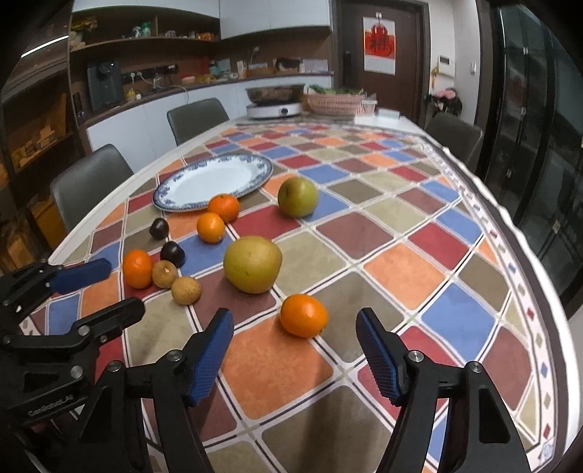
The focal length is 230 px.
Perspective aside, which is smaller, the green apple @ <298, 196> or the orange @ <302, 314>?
the orange

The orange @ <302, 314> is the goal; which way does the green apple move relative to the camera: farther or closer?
closer

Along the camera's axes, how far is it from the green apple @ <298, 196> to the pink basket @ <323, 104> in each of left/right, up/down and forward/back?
10.0 centimeters to the right, then 48.3 centimeters up, then 45.7 centimeters forward

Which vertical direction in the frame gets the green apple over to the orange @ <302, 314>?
down

